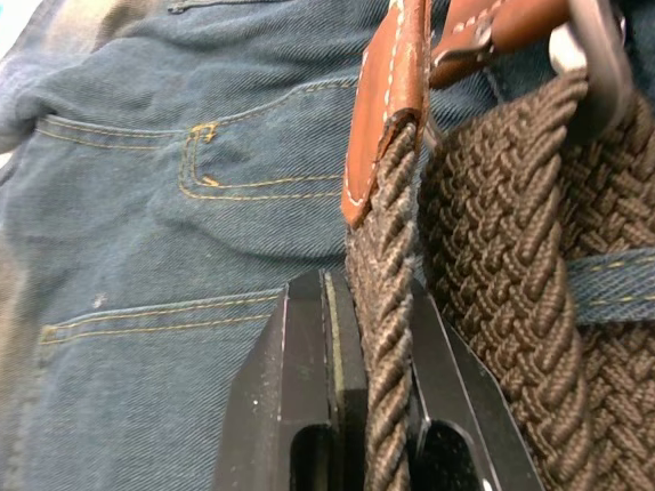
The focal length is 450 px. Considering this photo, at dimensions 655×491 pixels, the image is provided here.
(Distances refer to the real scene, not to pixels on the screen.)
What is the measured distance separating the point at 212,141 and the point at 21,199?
124mm

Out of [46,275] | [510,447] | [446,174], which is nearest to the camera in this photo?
[510,447]

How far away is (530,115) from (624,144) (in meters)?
0.020

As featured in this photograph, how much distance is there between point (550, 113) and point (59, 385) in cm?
20.6

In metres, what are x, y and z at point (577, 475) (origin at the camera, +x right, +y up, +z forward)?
(0.035, -0.032, 0.061)

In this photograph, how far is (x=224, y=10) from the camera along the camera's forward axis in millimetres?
214

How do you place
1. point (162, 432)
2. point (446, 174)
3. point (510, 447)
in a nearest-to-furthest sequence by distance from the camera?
point (510, 447)
point (446, 174)
point (162, 432)

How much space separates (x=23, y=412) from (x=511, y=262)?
21.5 centimetres

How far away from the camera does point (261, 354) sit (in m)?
0.066

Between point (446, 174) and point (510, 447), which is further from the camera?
point (446, 174)

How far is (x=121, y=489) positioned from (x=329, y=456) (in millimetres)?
133

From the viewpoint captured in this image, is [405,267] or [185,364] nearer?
[405,267]

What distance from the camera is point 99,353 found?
18.1 cm

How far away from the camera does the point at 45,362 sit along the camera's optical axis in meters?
0.198

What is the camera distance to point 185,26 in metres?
0.219

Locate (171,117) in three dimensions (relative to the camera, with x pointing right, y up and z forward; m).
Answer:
(-0.070, 0.057, 0.202)

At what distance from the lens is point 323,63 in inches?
6.60

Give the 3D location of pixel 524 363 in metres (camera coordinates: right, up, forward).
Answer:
(0.030, -0.018, 0.068)

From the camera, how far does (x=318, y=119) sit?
155 mm

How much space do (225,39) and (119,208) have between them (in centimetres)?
8.9

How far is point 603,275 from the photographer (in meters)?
0.078

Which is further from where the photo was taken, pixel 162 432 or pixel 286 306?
pixel 162 432

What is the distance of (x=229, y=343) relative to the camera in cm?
14.7
